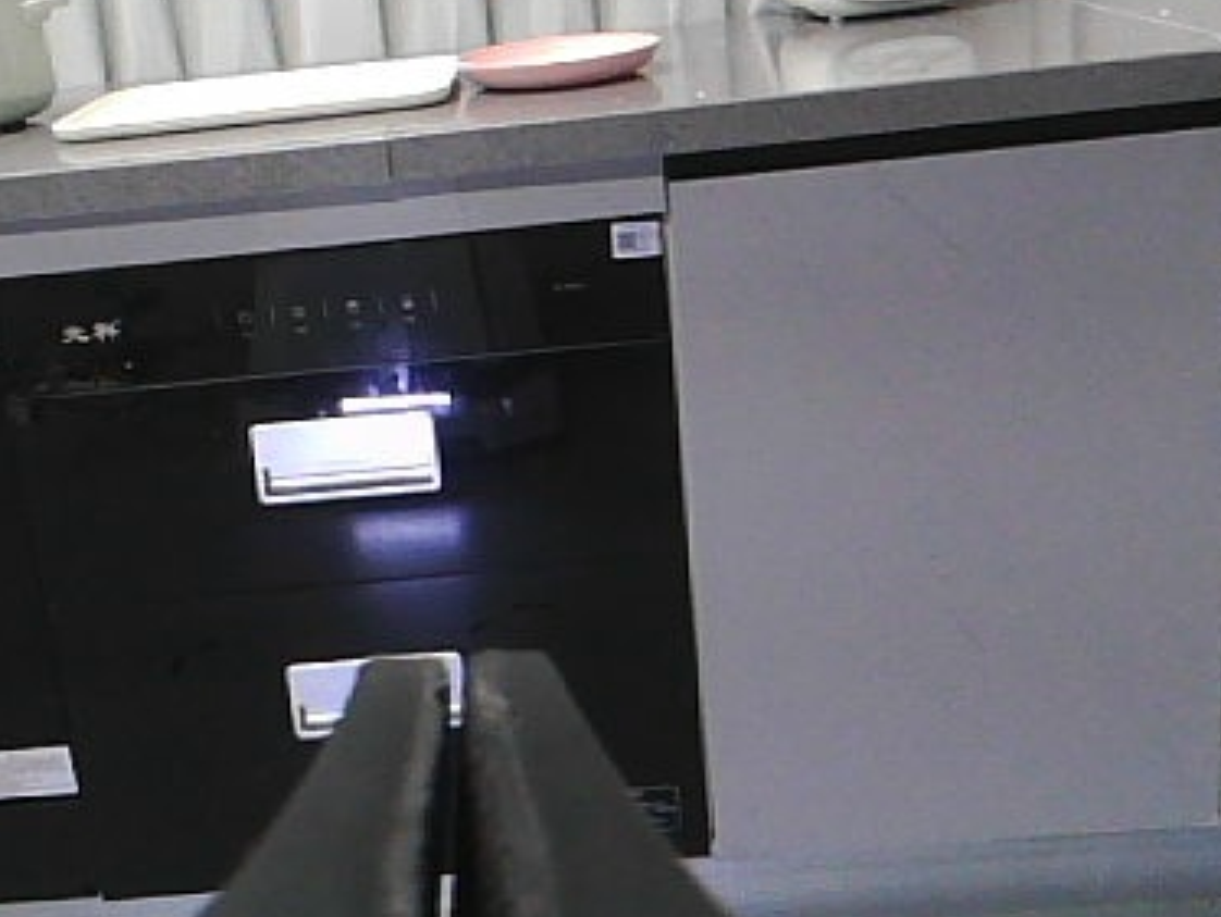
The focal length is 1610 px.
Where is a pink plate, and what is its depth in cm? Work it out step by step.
Location: (559, 60)
Edges: (461, 66), (650, 55)
Span in the image = sqrt((650 - 461)**2 + (66 - 55)**2) = 189 px
Physical span ~ 18.2 cm
Distance = focal length * physical span / span in the image = 1610 * 18.2 / 189 = 155.0 cm
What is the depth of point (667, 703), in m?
1.503
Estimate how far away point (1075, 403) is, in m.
1.388
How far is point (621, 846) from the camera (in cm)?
8.9
